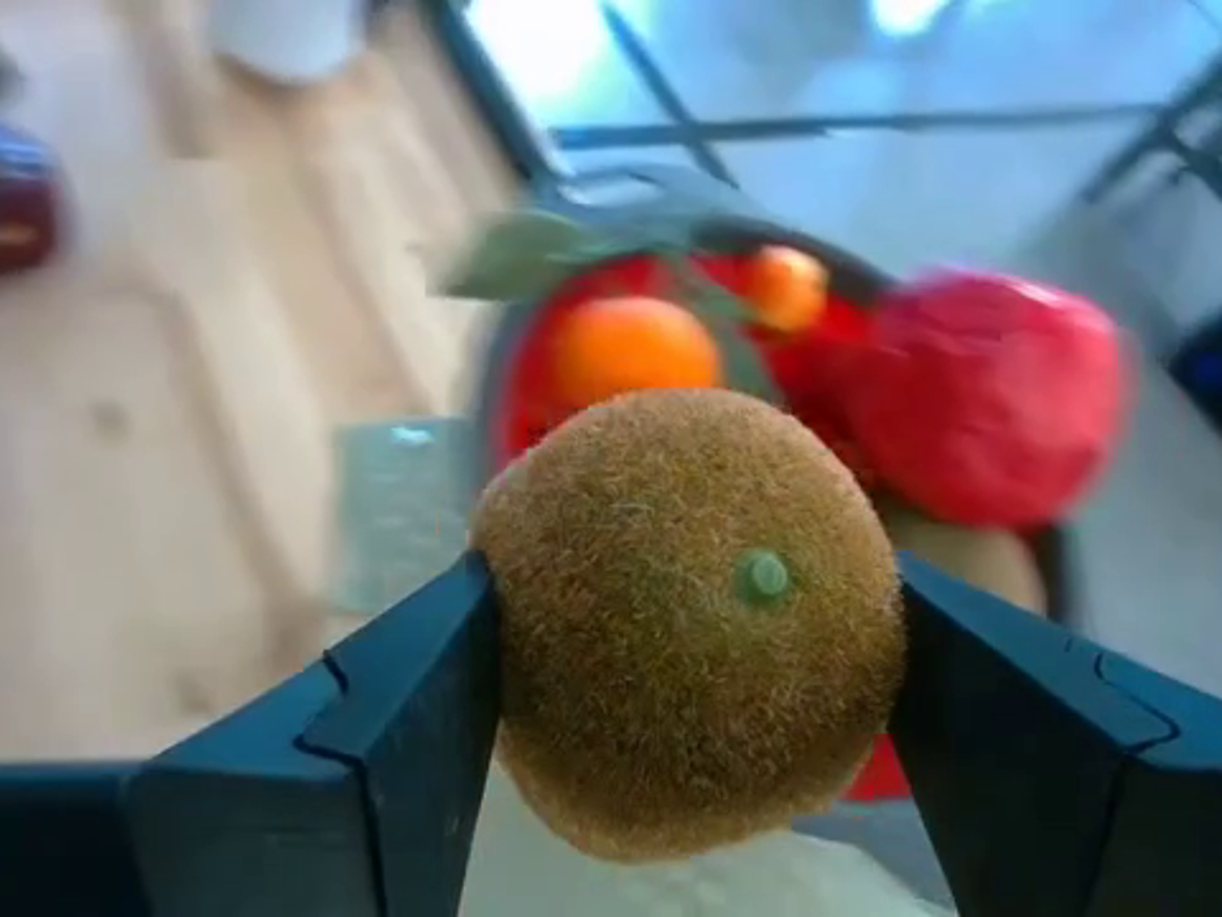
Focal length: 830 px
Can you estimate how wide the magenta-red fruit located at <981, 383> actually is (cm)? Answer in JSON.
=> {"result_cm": 7.6}
